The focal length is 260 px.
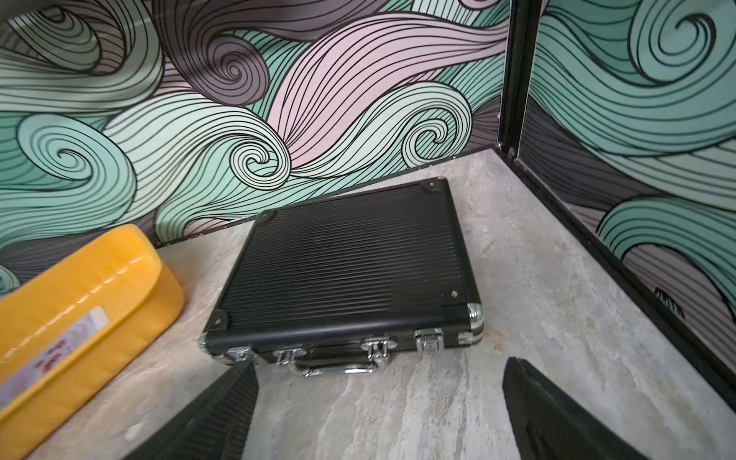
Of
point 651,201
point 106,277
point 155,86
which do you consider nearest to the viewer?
point 651,201

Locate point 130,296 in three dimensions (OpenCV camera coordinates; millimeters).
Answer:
(-404, 106, 426)

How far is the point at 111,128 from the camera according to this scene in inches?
16.75

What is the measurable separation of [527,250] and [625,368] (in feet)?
0.470

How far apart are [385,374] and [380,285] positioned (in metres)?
0.089

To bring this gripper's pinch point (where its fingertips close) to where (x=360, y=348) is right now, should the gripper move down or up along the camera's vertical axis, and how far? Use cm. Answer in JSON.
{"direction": "down", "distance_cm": 6.5}

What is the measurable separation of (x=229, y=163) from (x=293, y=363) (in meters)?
0.382

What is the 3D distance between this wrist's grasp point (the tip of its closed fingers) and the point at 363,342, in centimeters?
17.1

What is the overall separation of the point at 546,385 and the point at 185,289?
1.644ft

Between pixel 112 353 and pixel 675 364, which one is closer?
pixel 675 364

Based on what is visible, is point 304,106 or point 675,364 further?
point 304,106

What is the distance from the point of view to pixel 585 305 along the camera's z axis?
283 mm

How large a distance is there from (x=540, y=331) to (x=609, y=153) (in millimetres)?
217

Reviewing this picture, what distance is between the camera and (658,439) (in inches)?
8.02

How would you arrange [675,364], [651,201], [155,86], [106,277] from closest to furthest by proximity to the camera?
[675,364], [651,201], [155,86], [106,277]

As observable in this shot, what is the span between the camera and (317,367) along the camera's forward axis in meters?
0.281

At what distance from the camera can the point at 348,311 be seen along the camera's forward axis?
25.9 cm

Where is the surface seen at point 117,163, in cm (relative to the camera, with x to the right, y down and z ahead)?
(-46.0, -10.8, 46.0)

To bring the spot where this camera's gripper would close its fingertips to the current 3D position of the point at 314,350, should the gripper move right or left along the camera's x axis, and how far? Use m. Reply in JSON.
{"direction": "left", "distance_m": 0.064}

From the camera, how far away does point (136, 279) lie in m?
0.452

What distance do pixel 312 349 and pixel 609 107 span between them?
0.419 meters

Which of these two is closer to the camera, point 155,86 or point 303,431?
point 303,431

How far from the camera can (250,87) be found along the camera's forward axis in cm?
42.2

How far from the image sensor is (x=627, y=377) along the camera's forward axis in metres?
0.234

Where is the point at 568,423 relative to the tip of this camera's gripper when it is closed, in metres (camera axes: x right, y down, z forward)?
(0.044, -0.008, -0.035)

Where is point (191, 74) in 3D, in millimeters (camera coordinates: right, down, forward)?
(-285, -221, 400)

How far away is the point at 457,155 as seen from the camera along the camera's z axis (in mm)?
547
